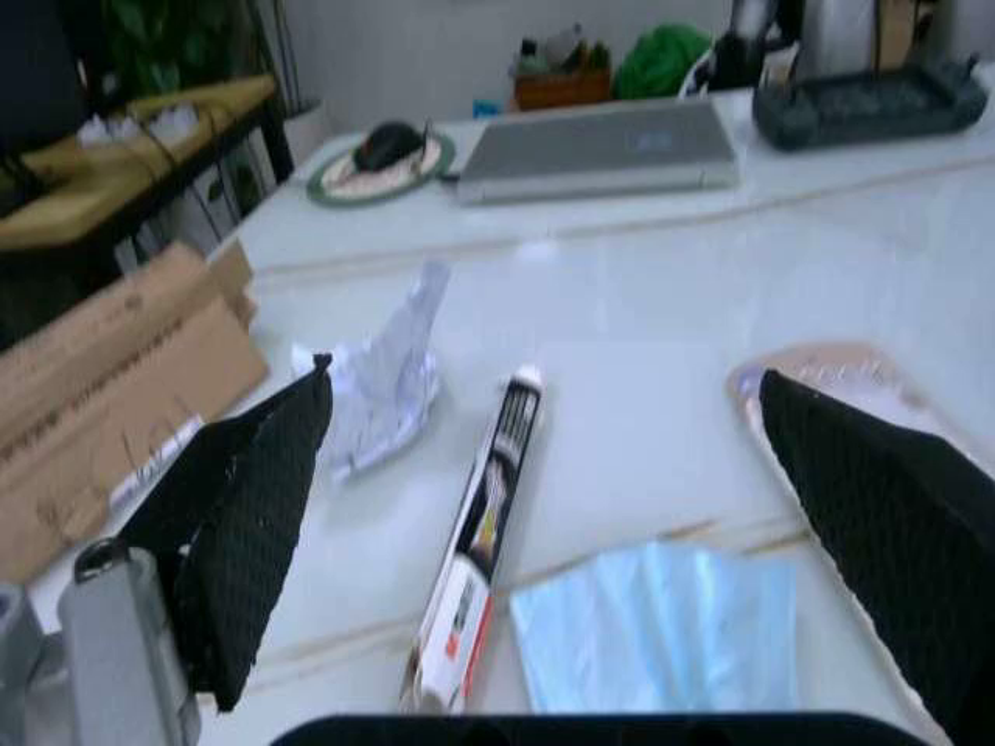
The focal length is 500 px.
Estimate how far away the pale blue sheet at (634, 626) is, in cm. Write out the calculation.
Physical size ≈ 13.2 cm
Opposite edges: (514, 629), (796, 624)
Apparent size = √((796 - 514)² + (629 - 624)²) = 282 px
Distance from the camera = focal length × physical size / apparent size = 500 × 13.2 / 282 = 23.4 cm
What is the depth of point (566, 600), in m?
0.257
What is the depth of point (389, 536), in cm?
30.0
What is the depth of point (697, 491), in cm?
28.8
